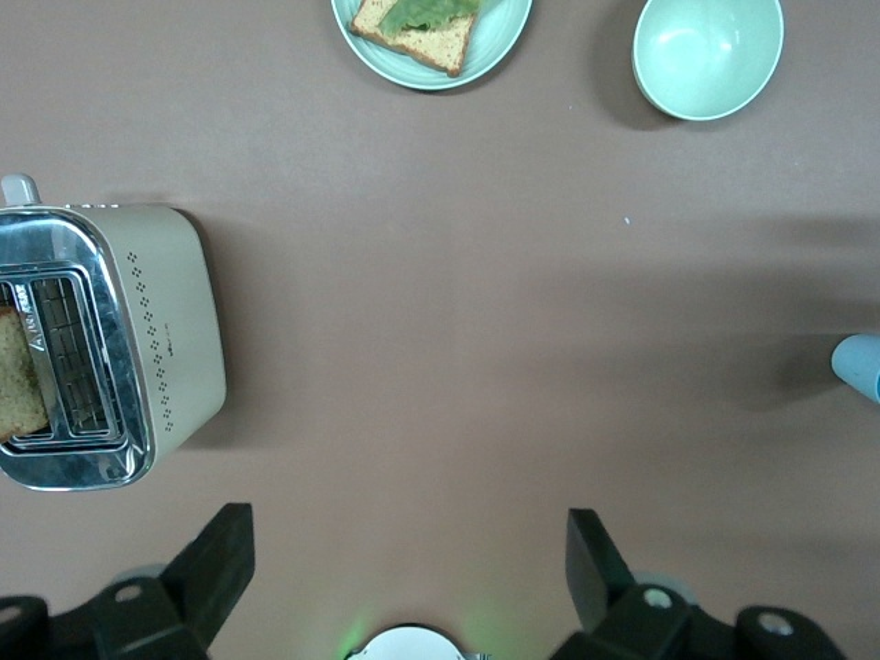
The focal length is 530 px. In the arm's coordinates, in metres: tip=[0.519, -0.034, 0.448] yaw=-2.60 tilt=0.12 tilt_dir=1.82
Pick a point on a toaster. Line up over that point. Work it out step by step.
Toaster: pixel (105, 282)
Going straight down, the gripper lands at: (448, 309)
Error right in the picture ≈ -0.276 m
Error up in the picture ≈ 0.057 m
Picture right, in the arm's axes = (cos(yaw), sin(yaw)) = (cos(-2.60), sin(-2.60)) = (-0.857, -0.516)
Picture up, in the arm's axes = (-sin(yaw), cos(yaw)) = (0.516, -0.857)
Move = error right * picture right + error up * picture up = -0.276 * (-0.857, -0.516) + 0.057 * (0.516, -0.857) = (0.266, 0.094) m
Goal = tip + move = (0.519, -0.034) + (0.266, 0.094) = (0.785, 0.060) m
Length of the move = sqrt(0.266^2 + 0.094^2) = 0.282 m
Lined up to begin with (within 0.02 m)? 0.282 >= 0.02, so no
